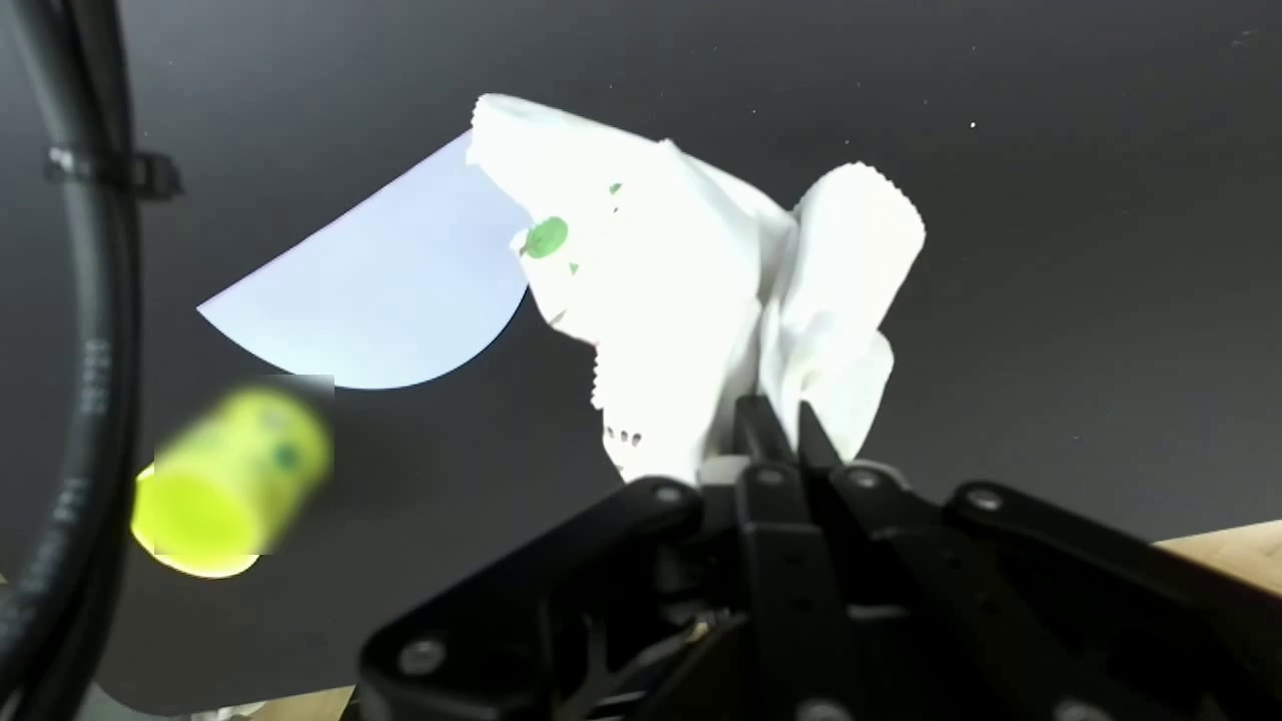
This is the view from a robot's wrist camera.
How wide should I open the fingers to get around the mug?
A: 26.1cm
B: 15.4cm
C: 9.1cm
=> C
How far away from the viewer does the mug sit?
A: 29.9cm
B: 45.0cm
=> B
